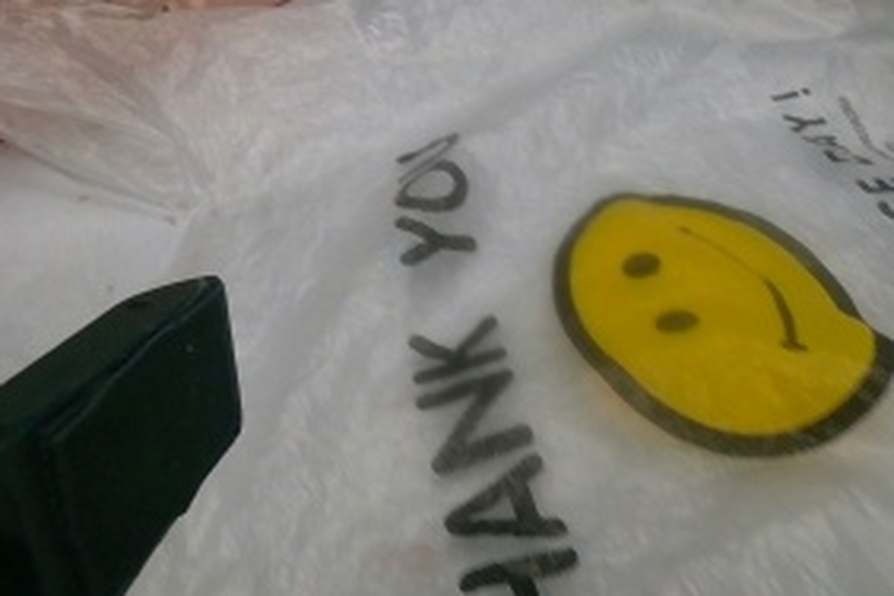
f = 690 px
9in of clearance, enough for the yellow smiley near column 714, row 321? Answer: Yes.
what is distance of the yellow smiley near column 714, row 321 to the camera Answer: 0.207m.
